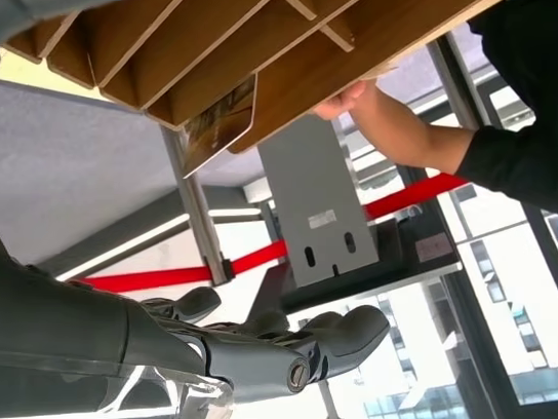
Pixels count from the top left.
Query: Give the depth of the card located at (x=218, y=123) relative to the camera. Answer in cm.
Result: Roughly 22.9 centimetres from the viewpoint.
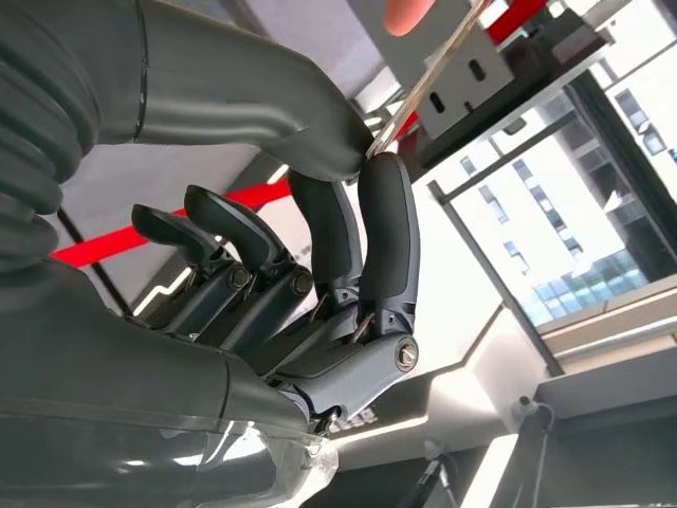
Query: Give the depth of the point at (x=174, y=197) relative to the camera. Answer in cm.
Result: Roughly 322.2 centimetres from the viewpoint.
